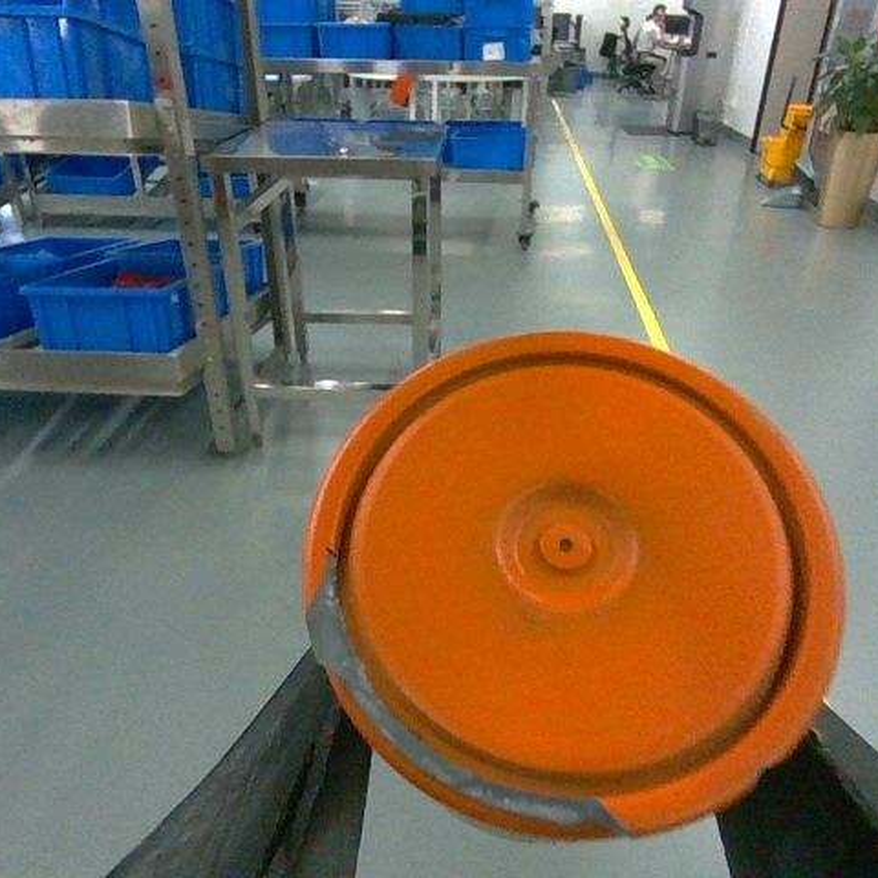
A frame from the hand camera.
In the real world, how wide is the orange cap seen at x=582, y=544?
0.048 m wide.
